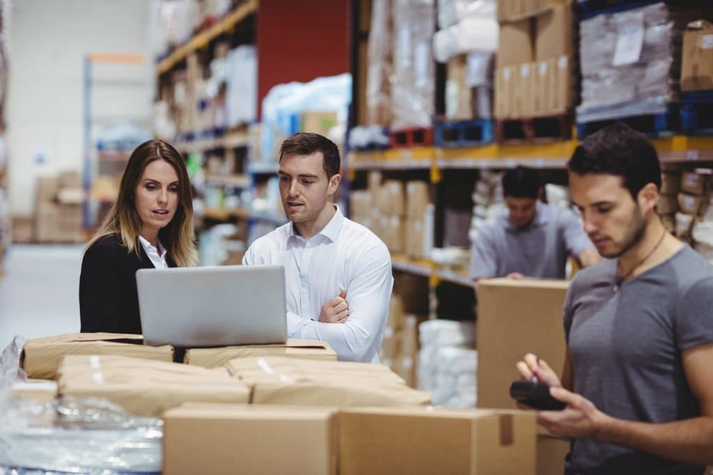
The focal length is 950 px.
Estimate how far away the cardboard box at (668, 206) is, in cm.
446.1
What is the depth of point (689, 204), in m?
4.293
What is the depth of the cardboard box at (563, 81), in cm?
516.4
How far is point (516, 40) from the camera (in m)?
5.648
